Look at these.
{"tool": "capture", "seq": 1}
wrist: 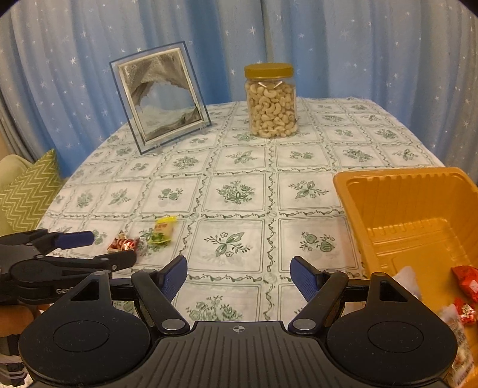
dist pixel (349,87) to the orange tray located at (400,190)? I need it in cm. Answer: 53.8 centimeters
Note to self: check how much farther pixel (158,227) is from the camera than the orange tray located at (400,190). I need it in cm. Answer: Looks like 6.6 centimeters.
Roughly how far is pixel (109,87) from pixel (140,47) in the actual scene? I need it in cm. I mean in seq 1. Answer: They're about 20.7 centimeters apart.
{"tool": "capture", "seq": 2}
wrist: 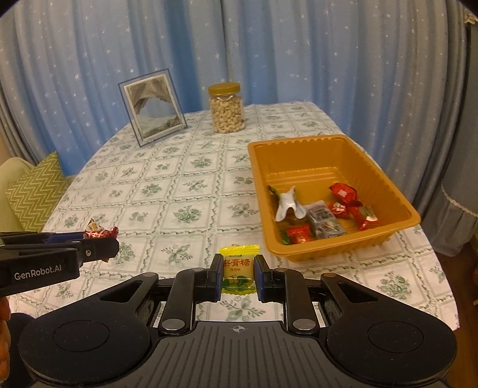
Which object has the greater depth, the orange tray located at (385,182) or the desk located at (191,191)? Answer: The desk is deeper.
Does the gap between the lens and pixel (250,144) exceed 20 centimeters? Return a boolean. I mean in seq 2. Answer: true
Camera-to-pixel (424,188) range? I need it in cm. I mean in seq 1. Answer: 19.4 centimeters.
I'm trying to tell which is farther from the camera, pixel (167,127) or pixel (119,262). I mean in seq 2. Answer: pixel (167,127)
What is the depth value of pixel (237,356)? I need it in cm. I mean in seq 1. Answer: I'd estimate 4.5 centimeters.
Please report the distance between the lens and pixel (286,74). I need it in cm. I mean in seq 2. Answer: The depth is 76.8 centimeters.
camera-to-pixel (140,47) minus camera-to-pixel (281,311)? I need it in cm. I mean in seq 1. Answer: Around 36.2 centimeters deeper.
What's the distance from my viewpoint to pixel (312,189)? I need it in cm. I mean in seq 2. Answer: I'd estimate 39.2 centimeters.
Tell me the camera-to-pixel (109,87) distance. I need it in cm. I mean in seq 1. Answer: Depth: 64.4 centimeters.
